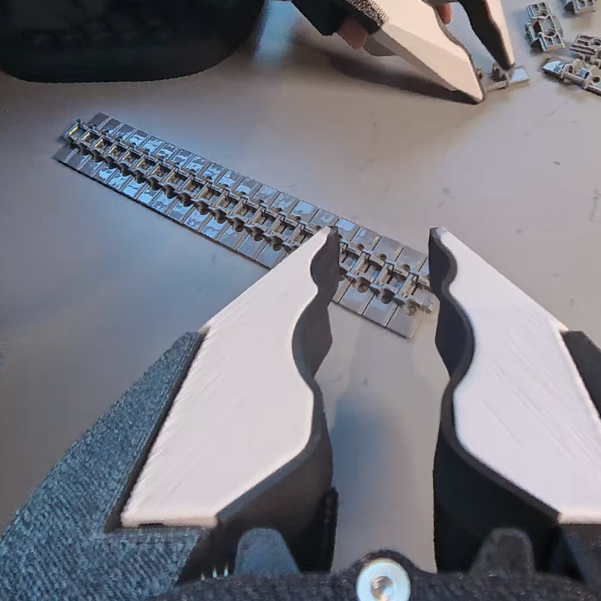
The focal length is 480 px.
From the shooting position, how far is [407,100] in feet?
0.809

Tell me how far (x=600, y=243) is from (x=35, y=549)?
0.203 m

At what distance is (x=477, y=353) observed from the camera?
3.33 inches

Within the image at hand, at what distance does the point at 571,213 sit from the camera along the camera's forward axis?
19.0cm

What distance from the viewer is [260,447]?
2.94 inches

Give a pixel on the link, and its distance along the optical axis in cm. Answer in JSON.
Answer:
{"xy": [503, 78], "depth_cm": 22.7}

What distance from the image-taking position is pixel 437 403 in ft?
0.585

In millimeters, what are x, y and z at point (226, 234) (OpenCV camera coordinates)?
(-33, -34, 246)

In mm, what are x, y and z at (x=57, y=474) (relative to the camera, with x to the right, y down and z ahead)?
(-32, 24, 76)

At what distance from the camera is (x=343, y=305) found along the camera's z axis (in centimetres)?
20.7

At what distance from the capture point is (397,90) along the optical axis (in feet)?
0.827

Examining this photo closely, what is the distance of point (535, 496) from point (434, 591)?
0.021 metres

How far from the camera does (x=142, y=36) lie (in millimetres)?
310

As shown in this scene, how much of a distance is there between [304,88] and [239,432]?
24.4 cm

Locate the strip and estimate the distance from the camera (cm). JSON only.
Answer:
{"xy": [252, 204], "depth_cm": 24.4}
